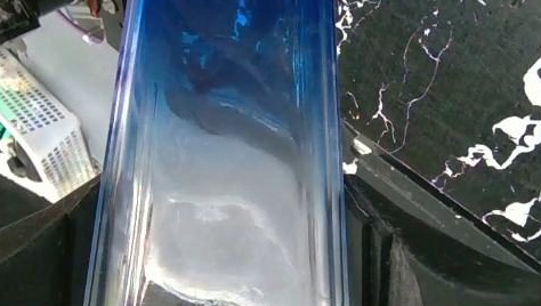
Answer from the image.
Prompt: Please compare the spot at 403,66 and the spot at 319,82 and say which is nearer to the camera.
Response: The spot at 319,82.

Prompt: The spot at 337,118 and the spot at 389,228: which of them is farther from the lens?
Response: The spot at 337,118.

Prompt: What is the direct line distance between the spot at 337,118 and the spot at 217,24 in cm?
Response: 4.1 centimeters.

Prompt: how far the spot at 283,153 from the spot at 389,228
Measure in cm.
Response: 3.4 centimeters.

